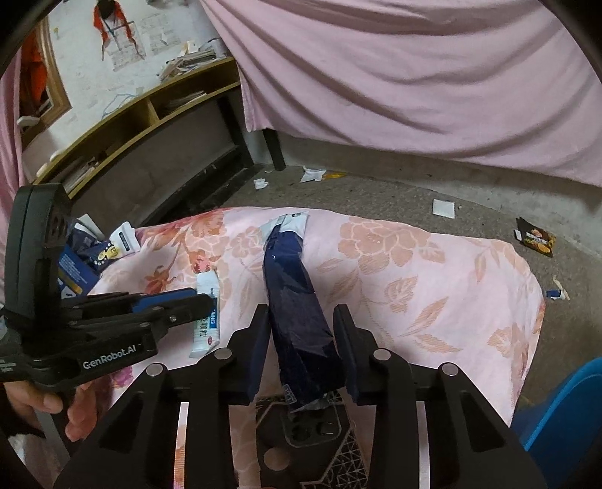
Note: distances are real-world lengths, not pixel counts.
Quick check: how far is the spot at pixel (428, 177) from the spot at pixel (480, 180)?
approx. 23.5 centimetres

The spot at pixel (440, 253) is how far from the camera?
approx. 13.0 centimetres

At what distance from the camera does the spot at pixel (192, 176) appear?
approx. 117.7 centimetres

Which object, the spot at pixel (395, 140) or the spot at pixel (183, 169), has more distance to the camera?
the spot at pixel (183, 169)

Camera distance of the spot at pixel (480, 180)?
approx. 67.6 centimetres

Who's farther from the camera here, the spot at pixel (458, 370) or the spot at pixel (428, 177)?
the spot at pixel (428, 177)

